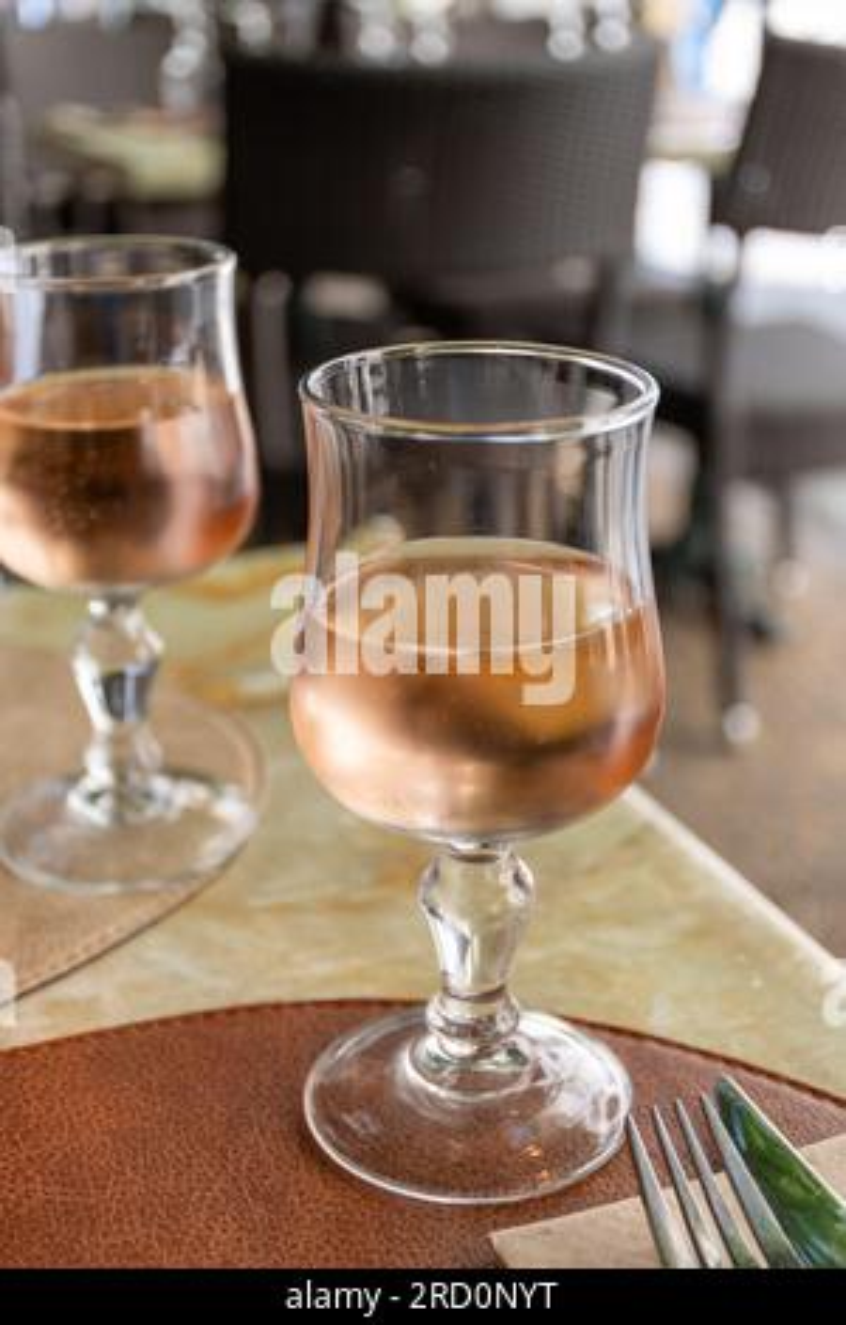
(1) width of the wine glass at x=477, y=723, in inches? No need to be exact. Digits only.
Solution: 3
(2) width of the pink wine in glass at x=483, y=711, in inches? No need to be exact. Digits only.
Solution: 3
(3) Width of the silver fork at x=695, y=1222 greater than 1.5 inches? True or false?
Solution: false
